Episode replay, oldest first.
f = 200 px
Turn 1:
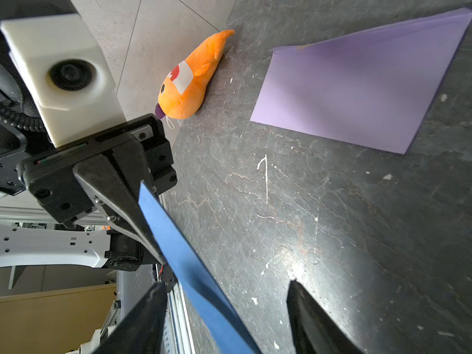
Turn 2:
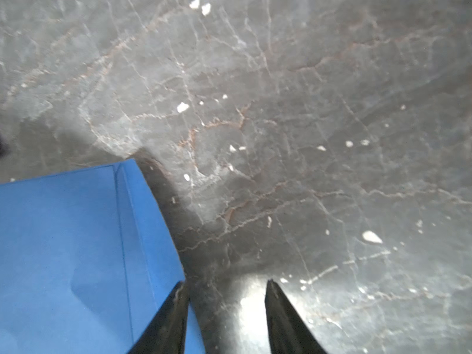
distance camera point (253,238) Around 11.3 centimeters.
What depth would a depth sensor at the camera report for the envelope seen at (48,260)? Its depth is about 9.4 centimeters.
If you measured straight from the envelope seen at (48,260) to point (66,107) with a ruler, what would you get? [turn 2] Around 8.8 centimeters.
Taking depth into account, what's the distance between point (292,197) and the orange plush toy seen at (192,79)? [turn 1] Best guess: 33.7 centimeters.
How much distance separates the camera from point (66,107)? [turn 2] That's 12.4 centimeters.
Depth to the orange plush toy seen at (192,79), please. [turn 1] The orange plush toy seen at (192,79) sits about 44.0 centimeters away.
